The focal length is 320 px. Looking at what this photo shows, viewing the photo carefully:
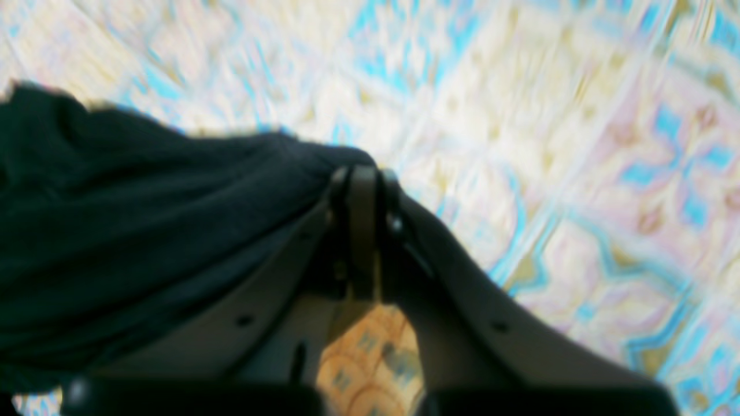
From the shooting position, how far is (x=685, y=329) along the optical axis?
5.98 inches

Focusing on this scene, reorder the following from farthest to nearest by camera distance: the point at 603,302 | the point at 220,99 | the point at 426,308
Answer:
the point at 220,99
the point at 603,302
the point at 426,308

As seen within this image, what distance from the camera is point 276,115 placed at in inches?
9.11

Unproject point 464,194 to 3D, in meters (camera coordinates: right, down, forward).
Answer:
(0.057, -0.009, 0.189)

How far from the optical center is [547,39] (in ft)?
0.630

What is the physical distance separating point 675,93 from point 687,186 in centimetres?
5.2

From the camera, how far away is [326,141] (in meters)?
0.218

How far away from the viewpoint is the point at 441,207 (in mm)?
191

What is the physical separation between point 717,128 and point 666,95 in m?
0.029

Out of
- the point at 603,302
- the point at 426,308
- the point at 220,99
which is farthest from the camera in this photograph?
the point at 220,99

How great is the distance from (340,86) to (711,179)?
0.218m

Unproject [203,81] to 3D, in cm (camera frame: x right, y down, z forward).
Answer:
(-13.3, -10.2, 25.4)

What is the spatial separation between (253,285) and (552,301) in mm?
161

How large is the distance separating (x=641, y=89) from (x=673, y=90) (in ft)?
0.051

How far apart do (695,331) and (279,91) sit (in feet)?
0.922

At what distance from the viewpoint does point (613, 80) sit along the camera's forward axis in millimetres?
179

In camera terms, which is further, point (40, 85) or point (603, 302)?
point (40, 85)

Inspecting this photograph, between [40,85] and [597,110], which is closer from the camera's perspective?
[597,110]

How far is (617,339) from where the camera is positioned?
158 mm

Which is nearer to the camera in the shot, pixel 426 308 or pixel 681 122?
pixel 426 308

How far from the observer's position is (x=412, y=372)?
0.180 metres

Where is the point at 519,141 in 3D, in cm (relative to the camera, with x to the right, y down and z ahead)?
(8.8, -3.9, 18.6)

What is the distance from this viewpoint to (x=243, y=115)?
239 mm
